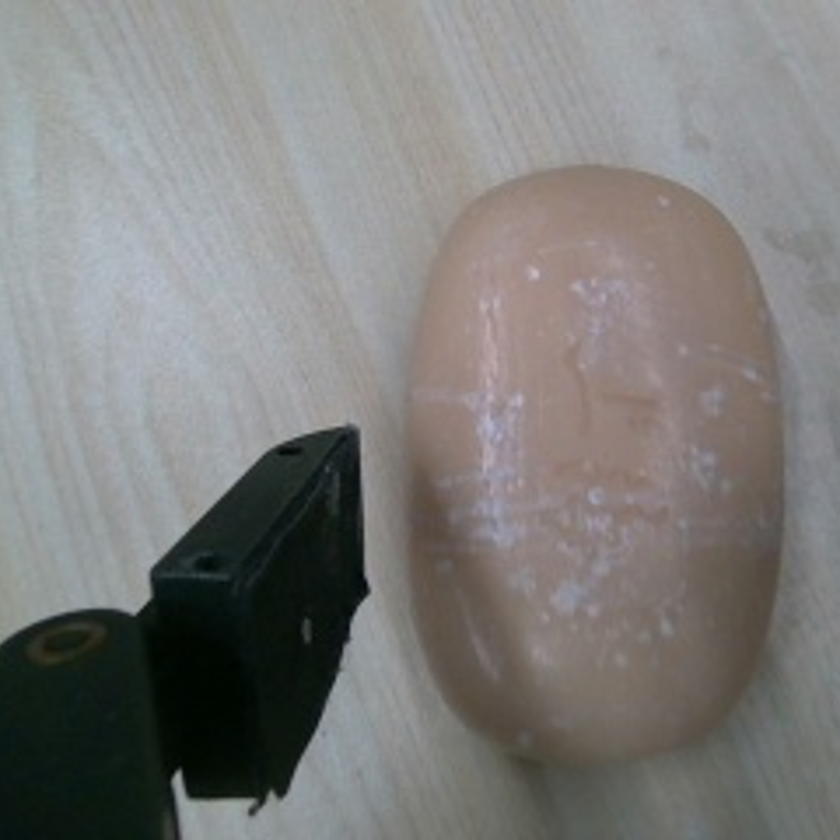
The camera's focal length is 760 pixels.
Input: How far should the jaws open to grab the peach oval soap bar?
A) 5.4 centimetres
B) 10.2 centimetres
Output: A)
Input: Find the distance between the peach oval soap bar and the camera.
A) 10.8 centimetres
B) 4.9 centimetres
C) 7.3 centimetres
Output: A)
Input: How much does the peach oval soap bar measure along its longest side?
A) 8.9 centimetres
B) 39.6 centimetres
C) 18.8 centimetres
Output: A)
